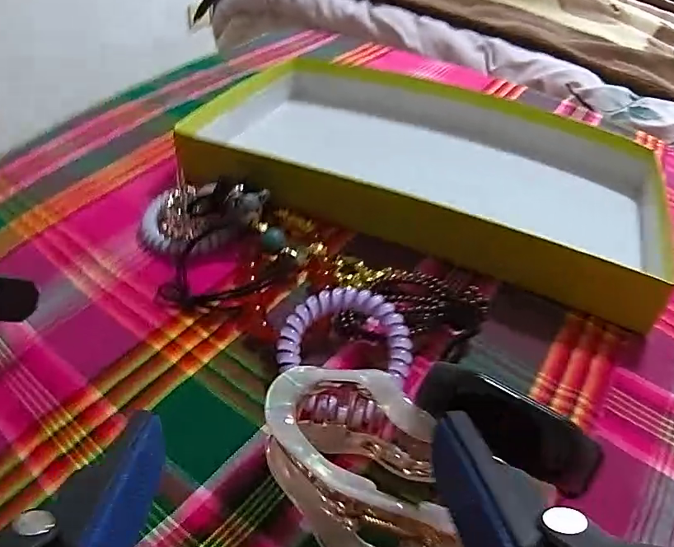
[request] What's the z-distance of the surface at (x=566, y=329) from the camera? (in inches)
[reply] 8.6 in
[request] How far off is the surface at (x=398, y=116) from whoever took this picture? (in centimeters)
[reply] 36.2 cm
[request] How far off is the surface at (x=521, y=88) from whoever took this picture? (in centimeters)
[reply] 43.3 cm
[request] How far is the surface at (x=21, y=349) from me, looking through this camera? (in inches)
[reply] 7.7 in
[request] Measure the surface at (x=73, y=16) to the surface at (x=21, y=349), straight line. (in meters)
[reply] 1.392 m
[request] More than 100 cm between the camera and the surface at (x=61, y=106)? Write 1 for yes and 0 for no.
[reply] 1
